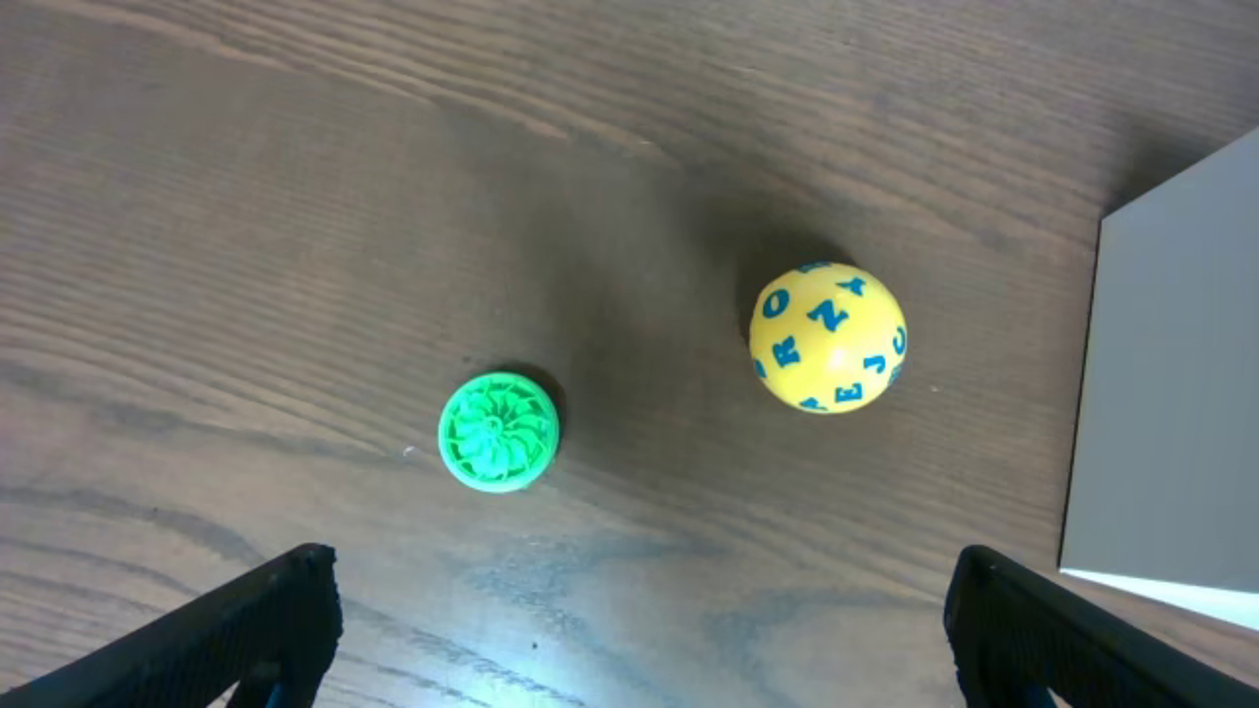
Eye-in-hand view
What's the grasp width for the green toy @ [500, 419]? It measures about 5.1 cm.
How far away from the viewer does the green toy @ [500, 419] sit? About 27.4 cm.
